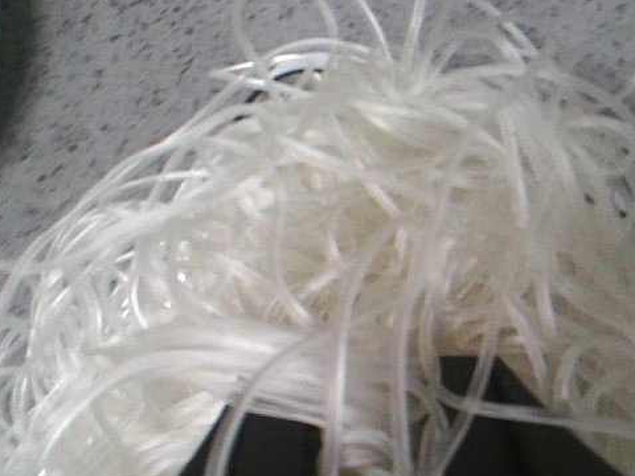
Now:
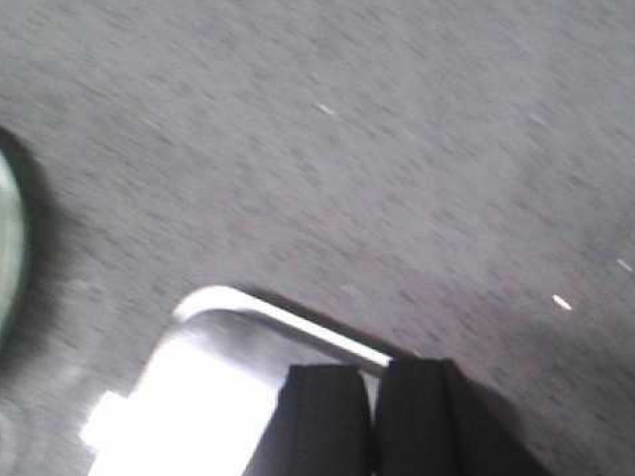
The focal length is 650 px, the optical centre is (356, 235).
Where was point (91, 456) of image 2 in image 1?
hidden
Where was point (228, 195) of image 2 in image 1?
out of view
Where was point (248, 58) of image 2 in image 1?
out of view
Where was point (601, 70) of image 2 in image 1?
out of view
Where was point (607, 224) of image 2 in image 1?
out of view
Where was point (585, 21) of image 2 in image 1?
out of view
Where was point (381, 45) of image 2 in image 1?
out of view
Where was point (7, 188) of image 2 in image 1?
out of view
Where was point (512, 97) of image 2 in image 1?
out of view
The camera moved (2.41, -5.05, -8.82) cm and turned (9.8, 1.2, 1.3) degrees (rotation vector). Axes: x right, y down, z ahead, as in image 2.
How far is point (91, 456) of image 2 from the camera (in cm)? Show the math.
Same point in image 1: hidden, so can't triangulate
Depth by eye ≈ 30.0 cm
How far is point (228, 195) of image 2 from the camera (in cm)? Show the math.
Same point in image 1: out of view, so can't triangulate
Depth by eye ≈ 32.6 cm
